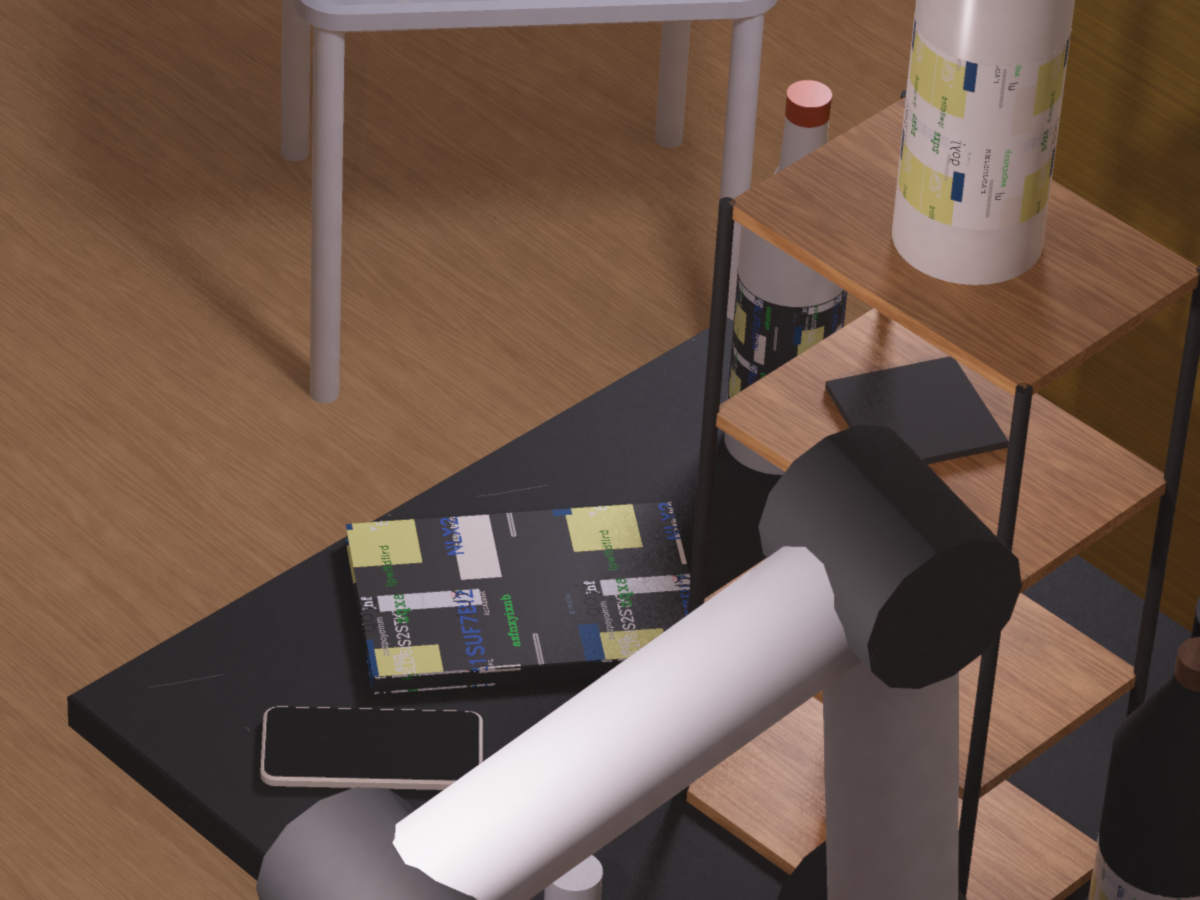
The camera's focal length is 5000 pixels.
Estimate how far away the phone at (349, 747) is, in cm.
325.0
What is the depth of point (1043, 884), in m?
3.172
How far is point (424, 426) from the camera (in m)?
4.713
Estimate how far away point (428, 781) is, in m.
3.221
